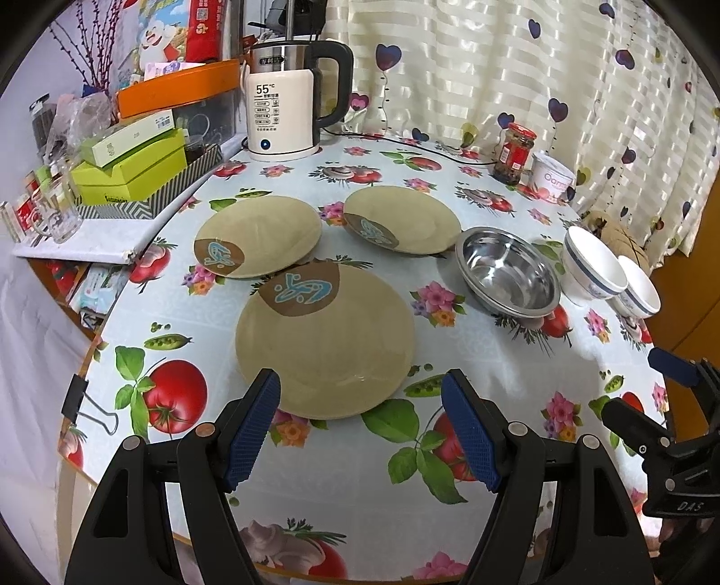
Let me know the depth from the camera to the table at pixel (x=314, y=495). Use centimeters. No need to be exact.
15
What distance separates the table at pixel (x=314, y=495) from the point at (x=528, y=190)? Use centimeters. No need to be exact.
67
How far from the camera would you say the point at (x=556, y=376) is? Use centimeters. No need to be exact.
22
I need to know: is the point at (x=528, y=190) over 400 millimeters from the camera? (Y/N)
Y
